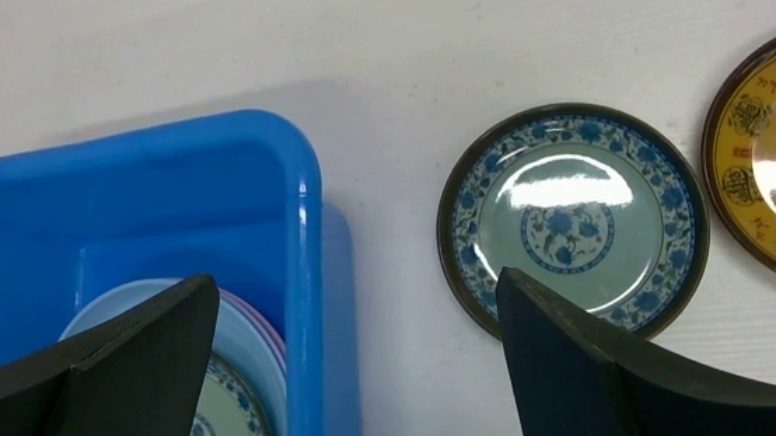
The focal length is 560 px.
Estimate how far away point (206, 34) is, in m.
0.45
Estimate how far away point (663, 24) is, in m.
0.33
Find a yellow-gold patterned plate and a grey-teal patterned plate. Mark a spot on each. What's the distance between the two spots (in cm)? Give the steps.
Yellow-gold patterned plate: pixel (762, 124), depth ≈ 30.2 cm
Grey-teal patterned plate: pixel (570, 194), depth ≈ 33.2 cm
Difference in the image plane ≈ 10.4 cm
Depth difference = 33.2 - 30.2 = 3.0 cm
Straight-line distance = √(difference in the image plane² + depth difference²) = √(10.4² + 3.0²) = 10.8 cm
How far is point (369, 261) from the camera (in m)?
0.37
